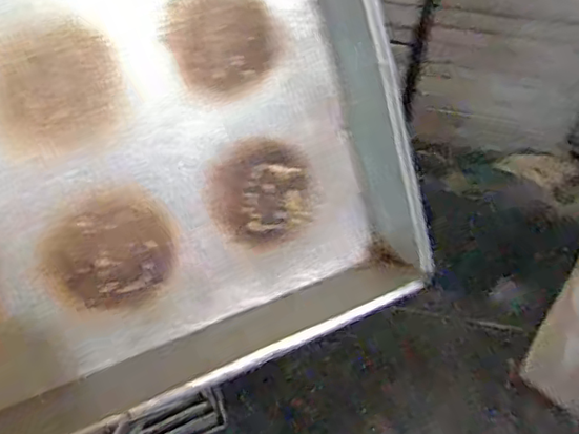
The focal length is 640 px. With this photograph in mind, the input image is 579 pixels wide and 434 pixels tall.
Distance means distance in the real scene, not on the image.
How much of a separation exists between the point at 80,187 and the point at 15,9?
12.0 cm

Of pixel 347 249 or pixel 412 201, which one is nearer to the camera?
pixel 412 201

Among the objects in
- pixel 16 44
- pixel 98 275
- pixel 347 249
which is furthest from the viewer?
pixel 347 249

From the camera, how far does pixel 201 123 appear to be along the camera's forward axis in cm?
45.2

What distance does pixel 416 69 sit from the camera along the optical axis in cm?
148.4

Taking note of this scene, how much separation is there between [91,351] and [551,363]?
14.44 inches

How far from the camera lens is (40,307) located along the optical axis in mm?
436

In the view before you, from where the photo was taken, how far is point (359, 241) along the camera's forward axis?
1.648 ft

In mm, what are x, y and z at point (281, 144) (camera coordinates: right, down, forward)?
(-6, -54, 473)

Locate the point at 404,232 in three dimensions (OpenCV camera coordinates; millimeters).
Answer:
(85, 11, 471)

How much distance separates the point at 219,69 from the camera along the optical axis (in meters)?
0.45

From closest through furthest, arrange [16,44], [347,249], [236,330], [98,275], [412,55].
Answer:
[16,44] < [98,275] < [347,249] < [236,330] < [412,55]

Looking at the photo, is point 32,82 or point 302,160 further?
point 302,160

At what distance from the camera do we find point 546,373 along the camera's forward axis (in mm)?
533

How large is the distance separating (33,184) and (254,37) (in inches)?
7.15

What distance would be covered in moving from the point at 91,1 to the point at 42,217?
0.479 ft

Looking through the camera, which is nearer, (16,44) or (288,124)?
(16,44)

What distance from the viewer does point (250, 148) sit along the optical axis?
1.533ft

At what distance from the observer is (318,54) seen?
0.47 m

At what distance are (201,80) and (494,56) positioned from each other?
1.08 m

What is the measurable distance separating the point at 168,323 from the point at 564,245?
0.34 metres

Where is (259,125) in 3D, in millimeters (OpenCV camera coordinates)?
(-22, -68, 466)

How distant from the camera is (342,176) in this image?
1.615 ft
